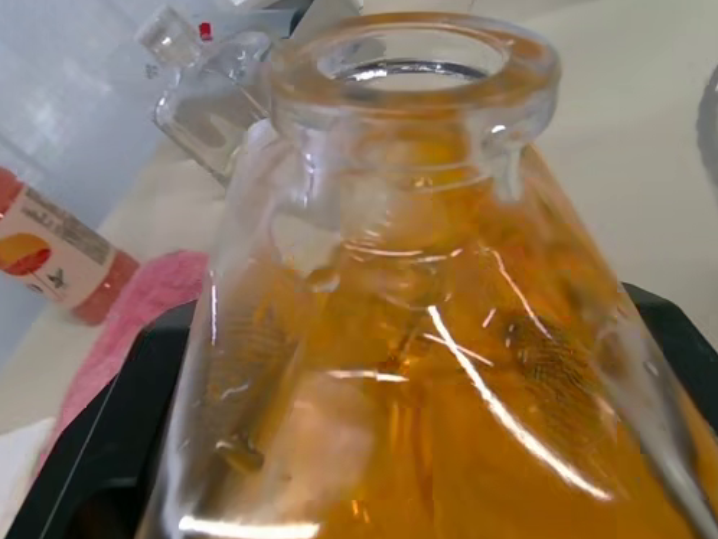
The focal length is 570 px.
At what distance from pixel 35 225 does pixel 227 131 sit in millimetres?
157

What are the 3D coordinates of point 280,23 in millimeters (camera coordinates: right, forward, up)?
(-62, 432, 191)

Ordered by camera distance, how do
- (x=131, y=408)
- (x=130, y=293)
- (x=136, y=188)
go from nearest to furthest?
1. (x=131, y=408)
2. (x=130, y=293)
3. (x=136, y=188)

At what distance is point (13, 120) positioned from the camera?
0.625 meters

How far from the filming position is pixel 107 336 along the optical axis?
304mm

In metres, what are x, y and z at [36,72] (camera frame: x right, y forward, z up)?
(-0.381, 0.642, 0.232)

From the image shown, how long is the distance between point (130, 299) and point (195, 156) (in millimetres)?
115

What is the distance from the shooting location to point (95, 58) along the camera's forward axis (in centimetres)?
69.3

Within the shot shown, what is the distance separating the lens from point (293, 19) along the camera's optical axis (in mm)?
431

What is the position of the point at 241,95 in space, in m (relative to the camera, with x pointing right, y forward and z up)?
(-0.070, 0.329, 0.103)

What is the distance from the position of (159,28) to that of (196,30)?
22 mm

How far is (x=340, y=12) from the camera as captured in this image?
16.48 inches

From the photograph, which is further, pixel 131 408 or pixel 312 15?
pixel 312 15

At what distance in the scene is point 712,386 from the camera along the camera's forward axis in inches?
2.66

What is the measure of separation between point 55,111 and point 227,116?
1.430 feet

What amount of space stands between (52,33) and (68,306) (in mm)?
425

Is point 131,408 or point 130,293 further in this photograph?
point 130,293

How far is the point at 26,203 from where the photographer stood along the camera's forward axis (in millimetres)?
383

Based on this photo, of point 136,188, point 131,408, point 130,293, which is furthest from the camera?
point 136,188

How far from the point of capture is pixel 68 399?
288 millimetres

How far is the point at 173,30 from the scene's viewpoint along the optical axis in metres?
0.332
